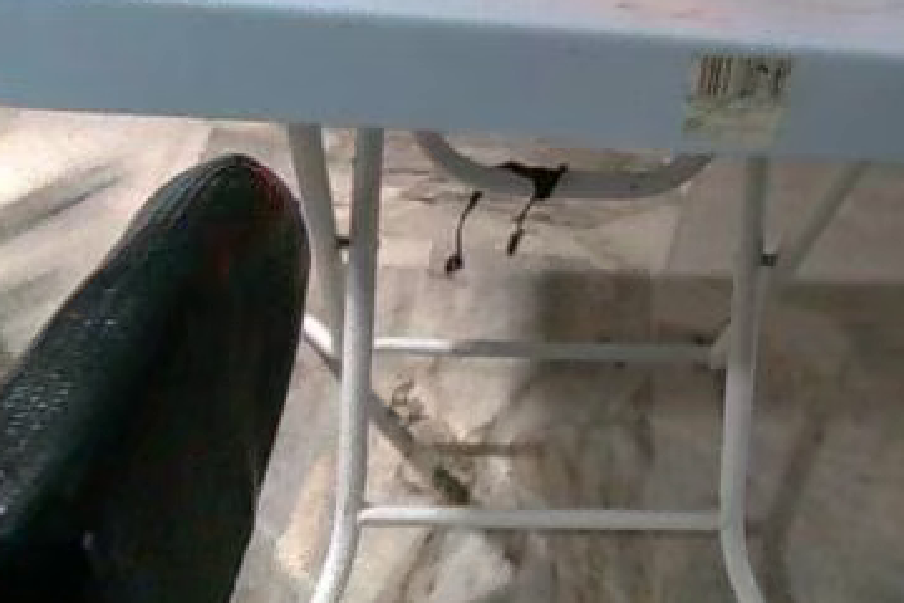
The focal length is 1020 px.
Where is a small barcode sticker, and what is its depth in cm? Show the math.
Location: (737, 101)
Edges: (689, 97), (787, 101)
Size in pixels = sqrt((787 - 689)^2 + (101 - 97)^2) = 98 px
True size: about 3.1 cm
Distance from the camera = focal length * true size / size in pixels = 1020 * 3.1 / 98 = 32.3 cm
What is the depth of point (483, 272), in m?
1.363
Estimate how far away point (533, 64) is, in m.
0.316
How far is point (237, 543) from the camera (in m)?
0.081
